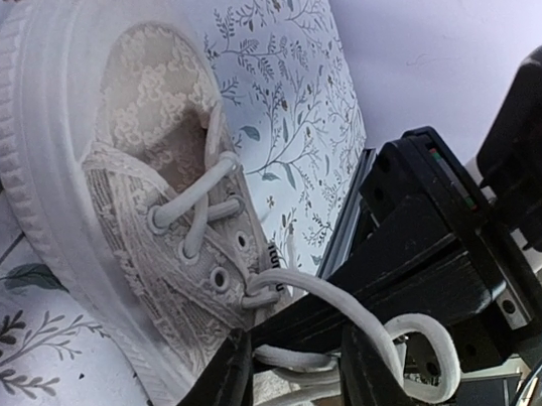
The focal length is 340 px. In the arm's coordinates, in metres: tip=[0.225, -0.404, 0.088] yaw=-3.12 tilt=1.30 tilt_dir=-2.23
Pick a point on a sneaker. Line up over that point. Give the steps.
Sneaker: at (110, 137)
Spot straight below the gripper: (295, 342)
Gap right in the image ≈ -0.048 m
Gap up in the image ≈ 0.054 m
Image right, in the arm's axes = (cos(yaw), sin(yaw)) = (cos(-3.12), sin(-3.12)) = (-1.000, -0.022)
Image up, in the arm's axes = (-sin(yaw), cos(yaw)) = (0.022, -1.000)
Move = gap right × image right + gap up × image up = -0.048 × (-1.000, -0.022) + 0.054 × (0.022, -1.000) = (0.049, -0.053) m
New position = tip + move = (0.225, -0.404) + (0.049, -0.053) = (0.274, -0.457) m
Distance to move = √(0.049² + (-0.053)²) = 0.072 m
Lined up to begin with (within 0.02 m)? 0.072 ≥ 0.02, so no
